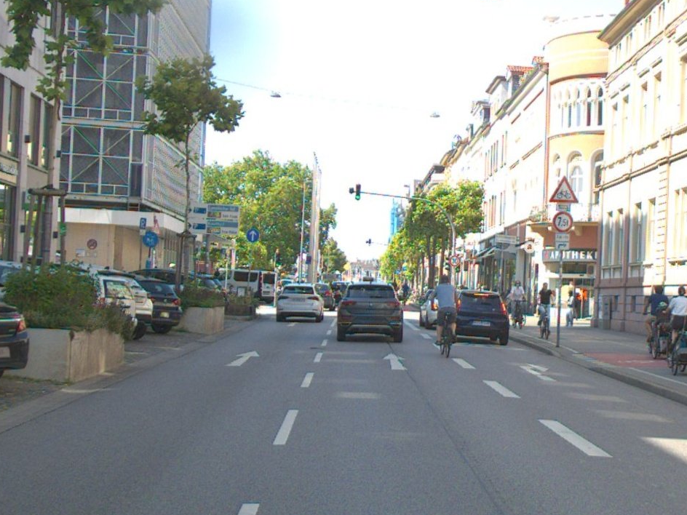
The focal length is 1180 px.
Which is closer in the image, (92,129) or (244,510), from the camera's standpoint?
(244,510)

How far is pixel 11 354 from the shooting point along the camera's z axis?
15.1 meters

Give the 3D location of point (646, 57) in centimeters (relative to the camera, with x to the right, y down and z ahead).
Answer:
(1139, -715, 4356)

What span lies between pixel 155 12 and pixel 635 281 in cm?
2878

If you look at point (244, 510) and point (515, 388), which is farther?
point (515, 388)

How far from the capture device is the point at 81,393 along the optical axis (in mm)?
16357

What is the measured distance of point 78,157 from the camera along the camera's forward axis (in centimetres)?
6957

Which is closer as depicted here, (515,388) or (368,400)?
(368,400)

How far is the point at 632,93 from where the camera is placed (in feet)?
150

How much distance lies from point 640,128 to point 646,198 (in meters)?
3.23

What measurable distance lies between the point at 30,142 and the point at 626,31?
2410 centimetres

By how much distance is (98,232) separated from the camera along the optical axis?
2619 inches

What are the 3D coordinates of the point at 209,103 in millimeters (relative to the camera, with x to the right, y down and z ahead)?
(-3920, -4328, 35276)

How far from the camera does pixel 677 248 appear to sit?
3824 centimetres

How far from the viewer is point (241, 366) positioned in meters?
21.3

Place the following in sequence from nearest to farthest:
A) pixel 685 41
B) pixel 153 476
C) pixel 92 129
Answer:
1. pixel 153 476
2. pixel 685 41
3. pixel 92 129

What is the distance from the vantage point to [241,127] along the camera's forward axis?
1405 inches

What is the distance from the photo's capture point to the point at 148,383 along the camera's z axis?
58.2 ft

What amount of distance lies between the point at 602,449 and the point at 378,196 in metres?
54.7

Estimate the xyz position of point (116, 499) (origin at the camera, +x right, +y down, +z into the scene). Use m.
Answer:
(-1.62, 1.65, 8.52)

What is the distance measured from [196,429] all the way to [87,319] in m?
6.03

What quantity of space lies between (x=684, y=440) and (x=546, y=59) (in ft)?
181

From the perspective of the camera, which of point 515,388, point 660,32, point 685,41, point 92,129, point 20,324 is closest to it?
point 20,324
